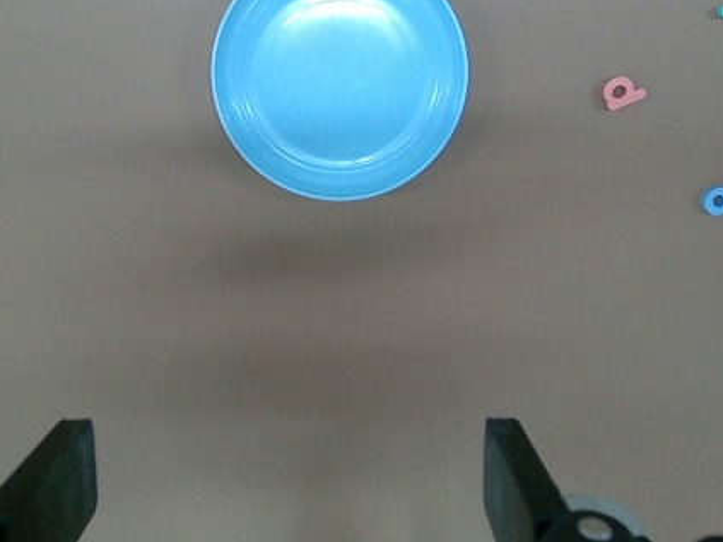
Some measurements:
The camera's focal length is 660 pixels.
the blue plate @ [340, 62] alignment move from the gripper axis: Right 0.6 inches and up 4.9 inches.
the blue plate ahead of fingertips along the tool axis: 14.6 inches.
